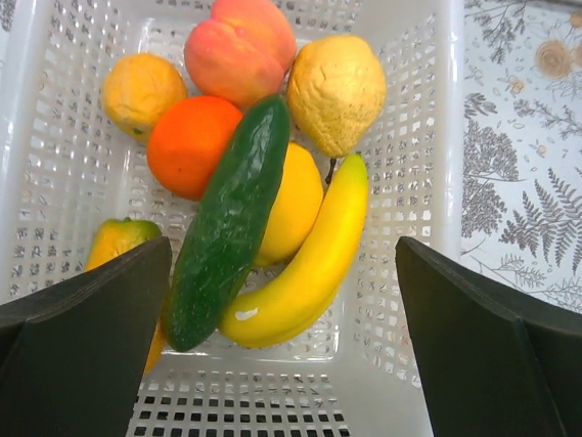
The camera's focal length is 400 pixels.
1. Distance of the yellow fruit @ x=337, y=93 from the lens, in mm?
272 millimetres
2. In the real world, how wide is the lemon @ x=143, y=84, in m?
0.057 metres
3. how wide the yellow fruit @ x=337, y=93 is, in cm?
7.4 centimetres
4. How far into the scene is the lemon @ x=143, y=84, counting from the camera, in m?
0.268 metres
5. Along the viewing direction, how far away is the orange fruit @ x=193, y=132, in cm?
25.4 centimetres
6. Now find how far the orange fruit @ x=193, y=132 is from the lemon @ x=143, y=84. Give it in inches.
2.1 inches
